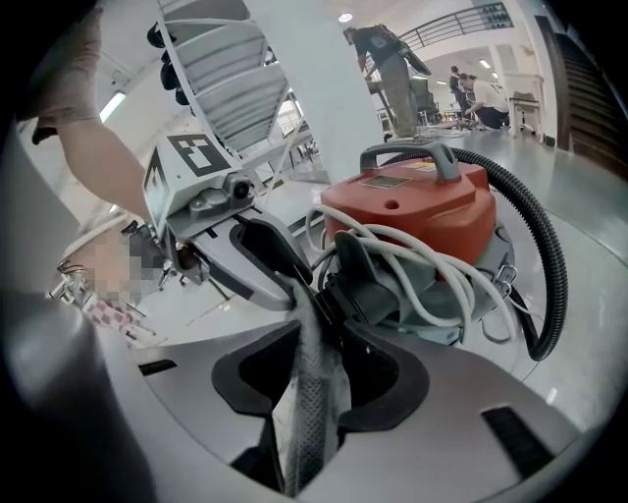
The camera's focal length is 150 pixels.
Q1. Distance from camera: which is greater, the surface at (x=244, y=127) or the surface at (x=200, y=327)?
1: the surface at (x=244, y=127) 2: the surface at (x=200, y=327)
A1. 1

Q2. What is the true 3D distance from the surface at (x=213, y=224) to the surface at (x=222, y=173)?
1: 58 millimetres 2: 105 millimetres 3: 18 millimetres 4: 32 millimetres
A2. 1

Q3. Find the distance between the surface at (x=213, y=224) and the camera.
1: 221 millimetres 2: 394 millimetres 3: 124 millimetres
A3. 3

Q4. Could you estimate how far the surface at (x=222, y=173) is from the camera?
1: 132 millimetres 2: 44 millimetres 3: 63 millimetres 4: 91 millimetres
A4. 1

